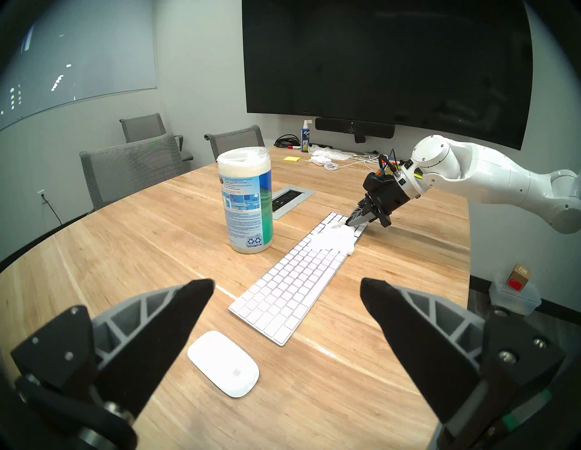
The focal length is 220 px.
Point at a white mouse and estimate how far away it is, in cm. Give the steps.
Location: (220, 360)
Endpoints: (209, 379), (239, 347)
Span in pixels = √((239 - 209)² + (379 - 347)²) = 44 px
Physical span ≈ 5.7 cm
Depth = focal length · physical span / span in pixels = 220 · 5.7 / 44 = 28.5 cm
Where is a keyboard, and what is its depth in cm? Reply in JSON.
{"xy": [279, 300], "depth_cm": 38.3}
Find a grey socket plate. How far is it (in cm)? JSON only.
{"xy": [281, 211], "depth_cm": 67.9}
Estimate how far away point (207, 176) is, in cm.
96.5
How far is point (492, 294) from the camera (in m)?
1.161
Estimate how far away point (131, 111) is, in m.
2.018
